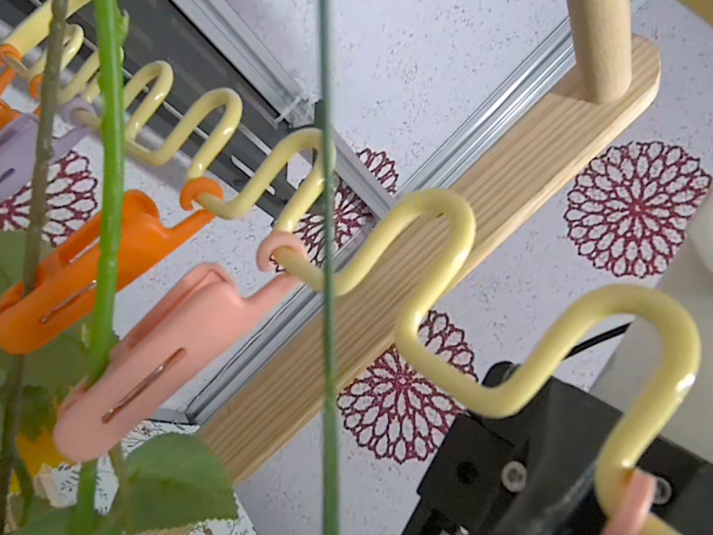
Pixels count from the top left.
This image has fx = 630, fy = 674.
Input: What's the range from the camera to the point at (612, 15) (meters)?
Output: That's 0.321 m.
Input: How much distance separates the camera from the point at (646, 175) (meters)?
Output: The point at (646, 175) sits about 0.802 m away.
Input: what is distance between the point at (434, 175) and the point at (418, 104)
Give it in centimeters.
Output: Straight line: 12.4 cm.
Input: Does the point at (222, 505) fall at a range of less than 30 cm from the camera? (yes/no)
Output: yes
